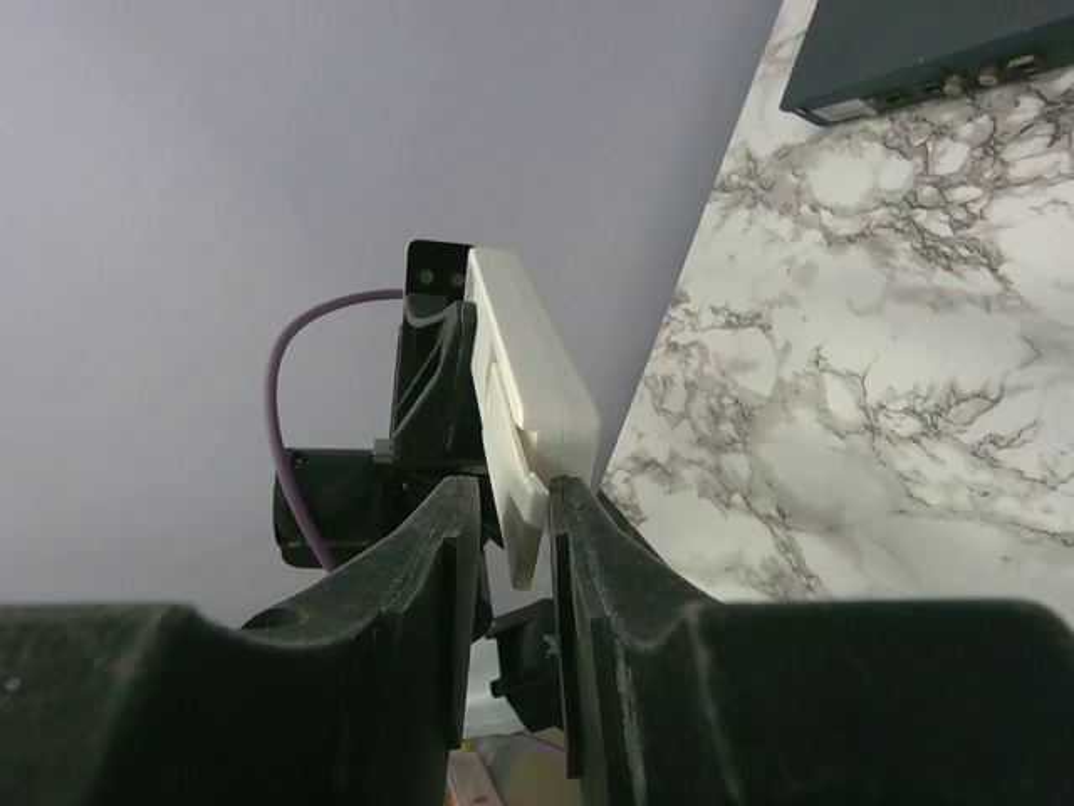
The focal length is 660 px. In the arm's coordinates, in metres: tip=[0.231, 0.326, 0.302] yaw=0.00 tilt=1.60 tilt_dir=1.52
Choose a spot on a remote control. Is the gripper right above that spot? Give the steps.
Remote control: pixel (534, 392)
Where the gripper would land: (529, 497)
Error right in the image ≈ 0.011 m
Error up in the image ≈ 0.022 m
Image right, in the arm's axes = (cos(yaw), sin(yaw)) = (cos(0.00), sin(0.00)) = (1.000, 0.000)
Image up, in the arm's axes = (-sin(yaw), cos(yaw)) = (0.000, 1.000)
Move = error right × image right + error up × image up = 0.011 × (1.000, 0.000) + 0.022 × (0.000, 1.000) = (0.011, 0.022) m
Goal = tip + move = (0.231, 0.326) + (0.011, 0.022) = (0.242, 0.348) m
Distance to move = √(0.011² + 0.022²) = 0.025 m
Lined up (within 0.02 m)? 0.025 ≥ 0.02, so no
